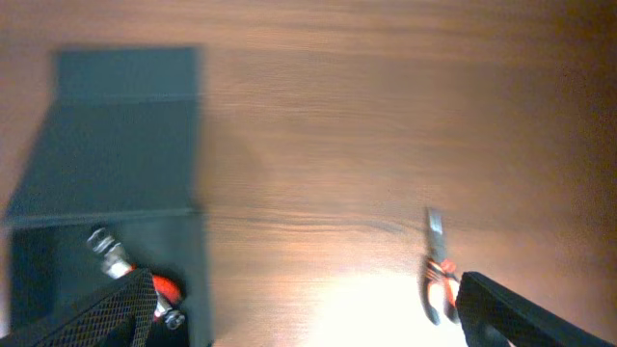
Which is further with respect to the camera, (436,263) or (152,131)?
(436,263)

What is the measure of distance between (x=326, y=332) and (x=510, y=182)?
1.223 feet

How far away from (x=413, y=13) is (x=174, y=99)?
1.323 feet

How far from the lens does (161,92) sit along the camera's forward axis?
1.482ft

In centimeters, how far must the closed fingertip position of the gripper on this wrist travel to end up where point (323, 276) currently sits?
37.6

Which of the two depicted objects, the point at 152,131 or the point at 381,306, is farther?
the point at 381,306

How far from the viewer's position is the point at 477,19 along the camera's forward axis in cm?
52.5

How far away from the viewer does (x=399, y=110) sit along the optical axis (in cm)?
49.2

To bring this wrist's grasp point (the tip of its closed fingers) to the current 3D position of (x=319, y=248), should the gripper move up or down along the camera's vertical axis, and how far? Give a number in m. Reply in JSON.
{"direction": "down", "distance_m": 0.076}

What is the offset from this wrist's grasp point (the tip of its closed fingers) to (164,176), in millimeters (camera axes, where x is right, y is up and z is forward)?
(-172, 29, 285)

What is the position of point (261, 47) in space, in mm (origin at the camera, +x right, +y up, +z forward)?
(-67, 190, 476)

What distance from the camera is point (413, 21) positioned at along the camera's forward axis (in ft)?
1.676

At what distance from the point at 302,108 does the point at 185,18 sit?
22.1 centimetres

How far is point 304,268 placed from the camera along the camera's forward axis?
45.0 centimetres

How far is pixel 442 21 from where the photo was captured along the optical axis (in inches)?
20.36

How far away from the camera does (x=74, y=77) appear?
0.440 metres

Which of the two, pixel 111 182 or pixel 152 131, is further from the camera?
pixel 152 131

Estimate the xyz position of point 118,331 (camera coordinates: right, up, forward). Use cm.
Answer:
(-4.8, -4.1, 8.0)

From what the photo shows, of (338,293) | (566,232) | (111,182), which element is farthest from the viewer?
(566,232)

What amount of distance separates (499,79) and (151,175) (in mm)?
554

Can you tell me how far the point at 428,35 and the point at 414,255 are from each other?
35.6 cm

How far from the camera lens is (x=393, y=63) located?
499 mm

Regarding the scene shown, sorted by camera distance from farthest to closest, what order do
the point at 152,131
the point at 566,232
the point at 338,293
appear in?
1. the point at 566,232
2. the point at 338,293
3. the point at 152,131

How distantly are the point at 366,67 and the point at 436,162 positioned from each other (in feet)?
0.605

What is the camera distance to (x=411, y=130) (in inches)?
19.32

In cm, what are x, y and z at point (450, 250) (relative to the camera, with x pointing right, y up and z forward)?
(22.3, -12.0, 47.9)

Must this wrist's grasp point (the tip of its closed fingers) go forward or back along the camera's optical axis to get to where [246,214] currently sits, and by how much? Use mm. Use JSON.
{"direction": "forward", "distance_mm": 354}
